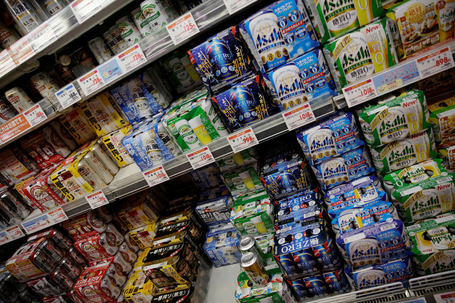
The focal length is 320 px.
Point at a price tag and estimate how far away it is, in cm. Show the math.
Location: (359, 92)
Endpoints: (345, 98), (374, 87)
Size in pixels = sqrt((374 - 345)**2 + (98 - 87)**2) = 31 px
Real size ~ 8.2 cm
Depth = focal length * real size / size in pixels = 320 * 8.2 / 31 = 84.6 cm
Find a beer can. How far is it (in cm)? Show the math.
Location: (255, 269)
Endpoints: (244, 253), (265, 286)
Size in pixels = sqrt((265 - 244)**2 + (286 - 253)**2) = 39 px
Real size ~ 11.3 cm
Depth = focal length * real size / size in pixels = 320 * 11.3 / 39 = 92.7 cm
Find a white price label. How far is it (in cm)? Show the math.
Location: (298, 116)
Endpoints: (284, 121), (312, 111)
Size in pixels = sqrt((312 - 284)**2 + (121 - 111)**2) = 30 px
Real size ~ 8.3 cm
Depth = focal length * real size / size in pixels = 320 * 8.3 / 30 = 88.5 cm
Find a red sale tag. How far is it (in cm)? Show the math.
Location: (243, 140)
Endpoints: (229, 144), (255, 136)
Size in pixels = sqrt((255 - 229)**2 + (144 - 136)**2) = 27 px
Real size ~ 8.1 cm
Depth = focal length * real size / size in pixels = 320 * 8.1 / 27 = 96.0 cm
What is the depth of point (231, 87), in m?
0.947
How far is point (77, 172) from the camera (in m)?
1.127
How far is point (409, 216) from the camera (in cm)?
89.1
